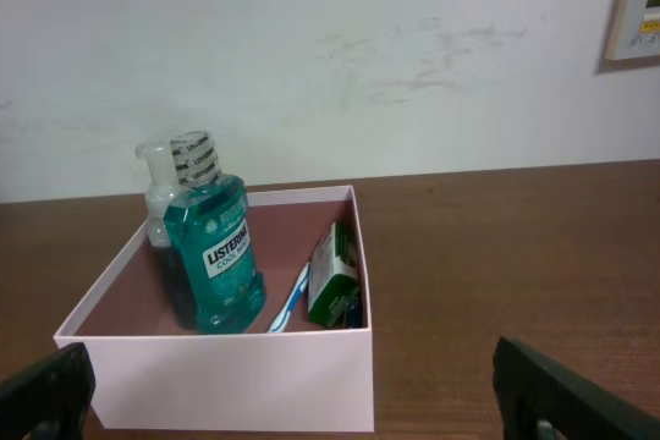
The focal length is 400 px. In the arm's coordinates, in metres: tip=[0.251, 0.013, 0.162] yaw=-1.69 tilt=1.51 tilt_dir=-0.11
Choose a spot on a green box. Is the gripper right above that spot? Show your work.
Green box: at (330, 275)
Where the gripper would land: below the image
Gap right in the image ≈ 0.024 m
Gap up in the image ≈ 0.197 m
Image right, in the arm's axes = (cos(yaw), sin(yaw)) = (cos(-1.69), sin(-1.69)) = (-0.119, -0.993)
Image up, in the arm's axes = (-sin(yaw), cos(yaw)) = (0.993, -0.119)
Move = gap right × image right + gap up × image up = 0.024 × (-0.119, -0.993) + 0.197 × (0.993, -0.119) = (0.193, -0.047) m
Target = tip + move = (0.251, 0.013) + (0.193, -0.047) = (0.444, -0.034) m
Length of the move = √(0.193² + (-0.047)²) = 0.199 m
Lined up (within 0.02 m)? 0.199 ≥ 0.02, so no
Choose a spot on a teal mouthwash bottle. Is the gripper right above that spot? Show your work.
Teal mouthwash bottle: at (215, 249)
Where the gripper would land: below the image
Gap right in the image ≈ -0.062 m
Gap up in the image ≈ 0.189 m
Image right, in the arm's axes = (cos(yaw), sin(yaw)) = (cos(-1.69), sin(-1.69)) = (-0.119, -0.993)
Image up, in the arm's axes = (-sin(yaw), cos(yaw)) = (0.993, -0.119)
Move = gap right × image right + gap up × image up = -0.062 × (-0.119, -0.993) + 0.189 × (0.993, -0.119) = (0.195, 0.039) m
Target = tip + move = (0.251, 0.013) + (0.195, 0.039) = (0.446, 0.052) m
Length of the move = √(0.195² + 0.039²) = 0.199 m
Lined up (within 0.02 m)? 0.199 ≥ 0.02, so no
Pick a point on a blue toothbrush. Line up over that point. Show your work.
Blue toothbrush: at (289, 300)
Where the gripper would land: below the image
Gap right in the image ≈ -0.015 m
Gap up in the image ≈ 0.227 m
Image right, in the arm's axes = (cos(yaw), sin(yaw)) = (cos(-1.69), sin(-1.69)) = (-0.119, -0.993)
Image up, in the arm's axes = (-sin(yaw), cos(yaw)) = (0.993, -0.119)
Move = gap right × image right + gap up × image up = -0.015 × (-0.119, -0.993) + 0.227 × (0.993, -0.119) = (0.227, -0.012) m
Target = tip + move = (0.251, 0.013) + (0.227, -0.012) = (0.478, 0.001) m
Length of the move = √(0.227² + (-0.012)²) = 0.227 m
Lined up before the move (within 0.02 m)? 0.227 ≥ 0.02, so no
